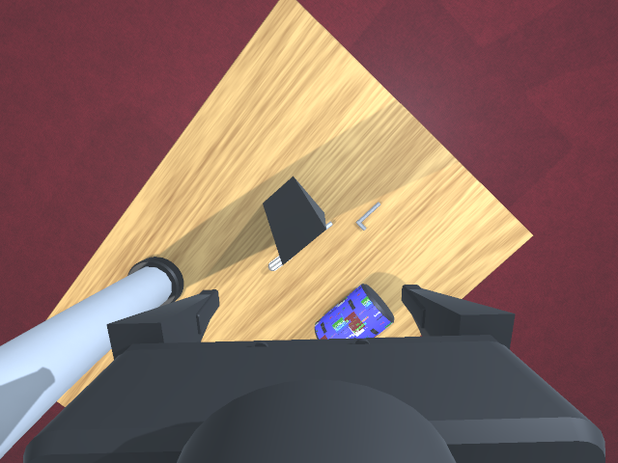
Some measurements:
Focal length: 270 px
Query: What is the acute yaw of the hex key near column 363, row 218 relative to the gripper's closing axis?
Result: 43 deg
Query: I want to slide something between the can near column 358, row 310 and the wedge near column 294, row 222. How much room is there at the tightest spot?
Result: 4.8 inches
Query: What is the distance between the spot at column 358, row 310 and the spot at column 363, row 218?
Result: 5.6 inches
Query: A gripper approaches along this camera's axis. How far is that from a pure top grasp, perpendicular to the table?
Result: 12 deg
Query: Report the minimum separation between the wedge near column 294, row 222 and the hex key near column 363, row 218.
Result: 2.1 inches
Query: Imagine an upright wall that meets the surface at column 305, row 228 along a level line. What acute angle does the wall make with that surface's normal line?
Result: 60 deg
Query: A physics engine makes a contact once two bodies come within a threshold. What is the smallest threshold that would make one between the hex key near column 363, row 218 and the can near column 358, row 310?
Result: 3.4 inches
